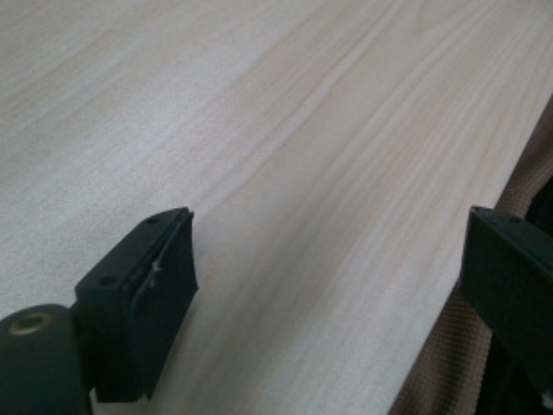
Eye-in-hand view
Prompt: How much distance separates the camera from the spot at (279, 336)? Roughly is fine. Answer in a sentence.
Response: The distance from the camera to the spot at (279, 336) is 116 mm.

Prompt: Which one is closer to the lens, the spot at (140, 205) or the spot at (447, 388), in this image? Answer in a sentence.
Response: From the camera's viewpoint, the closer of the spot at (140, 205) and the spot at (447, 388) is the spot at (140, 205).

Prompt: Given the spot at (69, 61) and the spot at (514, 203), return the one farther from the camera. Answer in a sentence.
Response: Of the pair the spot at (69, 61) and the spot at (514, 203), the one farther out is the spot at (514, 203).

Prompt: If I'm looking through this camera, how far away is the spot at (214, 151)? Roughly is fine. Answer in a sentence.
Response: From the viewpoint of this photo, the spot at (214, 151) is 126 mm away.

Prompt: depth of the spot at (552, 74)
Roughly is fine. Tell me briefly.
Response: The spot at (552, 74) is at a depth of 191 mm.

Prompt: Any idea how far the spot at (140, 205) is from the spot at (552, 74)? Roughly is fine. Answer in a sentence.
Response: The 3D distance between the spot at (140, 205) and the spot at (552, 74) comes to 206 mm.

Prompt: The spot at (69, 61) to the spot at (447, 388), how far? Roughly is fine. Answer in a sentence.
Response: The 3D distance between the spot at (69, 61) and the spot at (447, 388) comes to 213 mm.

